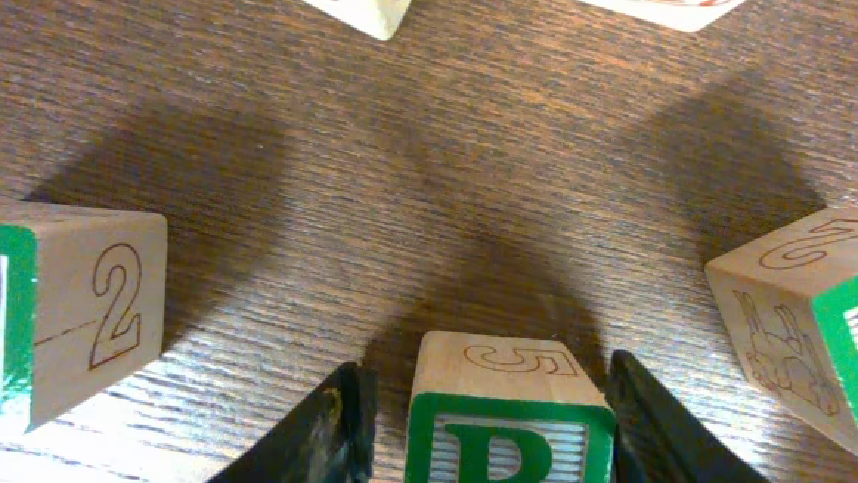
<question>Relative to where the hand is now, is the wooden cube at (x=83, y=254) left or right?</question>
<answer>Left</answer>
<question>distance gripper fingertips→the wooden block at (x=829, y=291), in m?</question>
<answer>0.063 m</answer>
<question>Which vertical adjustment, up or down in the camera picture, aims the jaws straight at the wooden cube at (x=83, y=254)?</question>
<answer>Up</answer>
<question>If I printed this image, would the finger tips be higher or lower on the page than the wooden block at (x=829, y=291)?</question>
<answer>Lower</answer>
